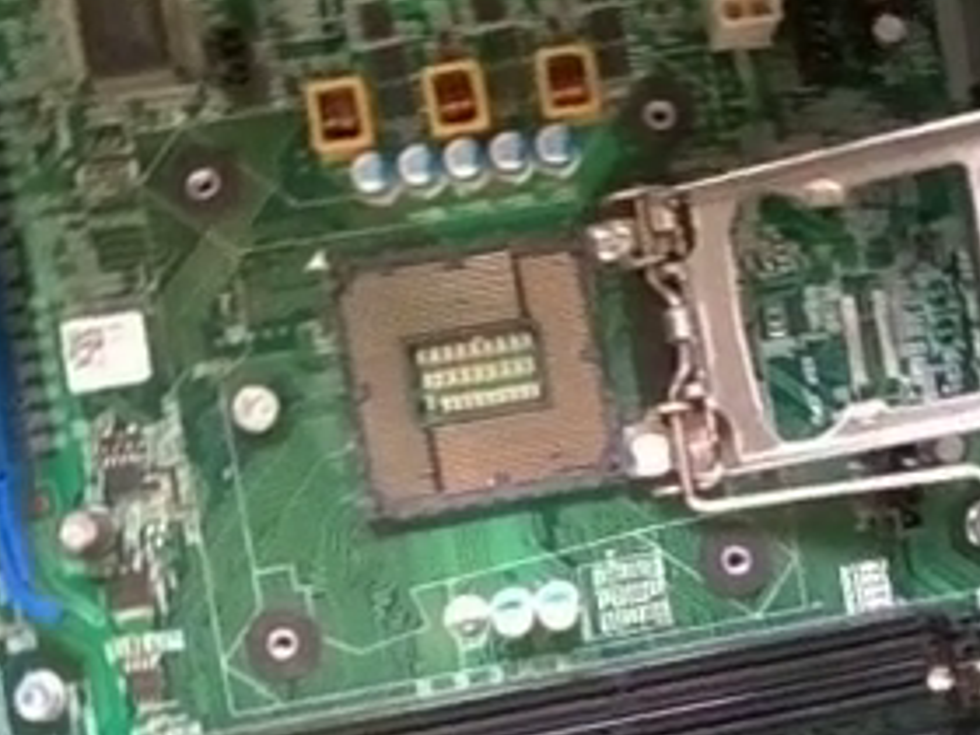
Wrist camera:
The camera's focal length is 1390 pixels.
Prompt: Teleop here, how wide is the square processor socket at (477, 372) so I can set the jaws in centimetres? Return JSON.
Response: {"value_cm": 4.0}

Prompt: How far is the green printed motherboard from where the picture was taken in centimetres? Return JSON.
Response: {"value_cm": 22.1}

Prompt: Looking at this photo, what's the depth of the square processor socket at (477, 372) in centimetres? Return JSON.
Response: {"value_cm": 22.5}

